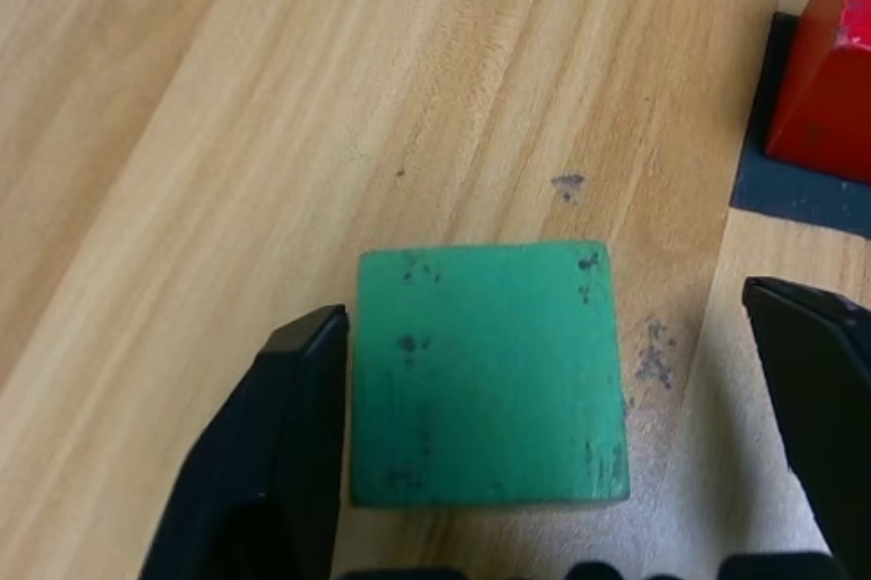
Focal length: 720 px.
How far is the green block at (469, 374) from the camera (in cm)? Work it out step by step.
Physical size ≈ 4.3 cm
Opposite edges: (350, 378), (619, 371)
Apparent size = √((619 - 350)² + (378 - 371)²) = 269 px
Distance from the camera = focal length · physical size / apparent size = 720 · 4.3 / 269 = 11.5 cm
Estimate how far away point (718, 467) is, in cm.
14.0
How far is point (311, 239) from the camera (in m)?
0.16
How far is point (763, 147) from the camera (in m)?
0.16
